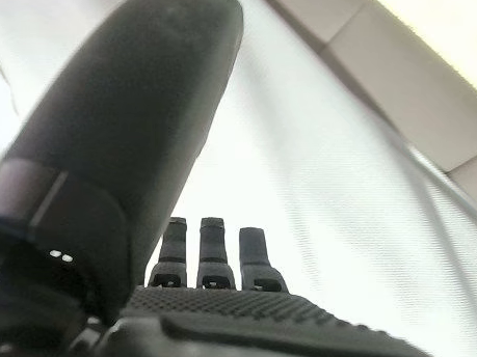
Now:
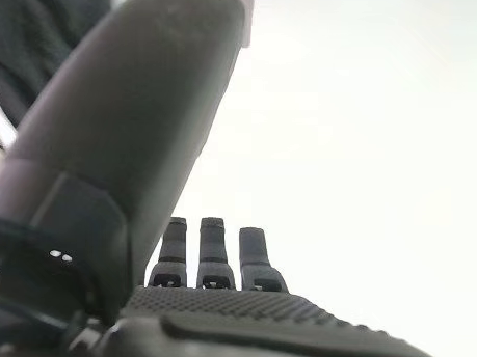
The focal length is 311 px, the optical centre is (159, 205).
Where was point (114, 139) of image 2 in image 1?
on the gripper
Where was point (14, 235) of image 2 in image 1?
on the gripper
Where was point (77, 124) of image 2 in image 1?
on the gripper
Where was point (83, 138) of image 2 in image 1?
on the gripper
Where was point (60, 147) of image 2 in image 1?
on the gripper
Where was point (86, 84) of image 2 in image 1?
on the gripper
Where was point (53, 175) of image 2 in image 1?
on the gripper
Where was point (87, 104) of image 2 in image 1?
on the gripper
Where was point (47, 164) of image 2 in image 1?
on the gripper
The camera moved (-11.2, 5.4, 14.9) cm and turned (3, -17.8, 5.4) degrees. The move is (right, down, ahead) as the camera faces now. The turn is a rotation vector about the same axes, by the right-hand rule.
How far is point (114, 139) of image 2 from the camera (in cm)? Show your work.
Match in image 1: it moves with the camera, so can't triangulate
Depth ≈ 5.8 cm
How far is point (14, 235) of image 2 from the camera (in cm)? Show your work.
Match in image 1: it moves with the camera, so can't triangulate
Depth ≈ 4.9 cm
